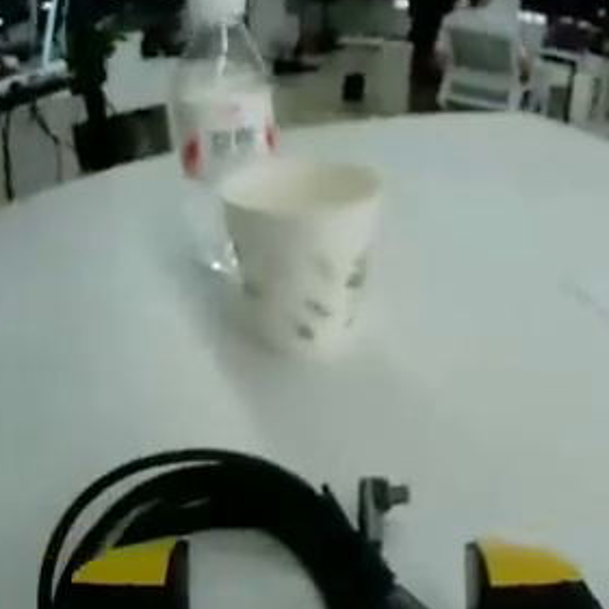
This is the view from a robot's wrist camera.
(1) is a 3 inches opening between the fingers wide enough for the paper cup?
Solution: yes
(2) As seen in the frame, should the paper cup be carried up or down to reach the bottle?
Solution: up
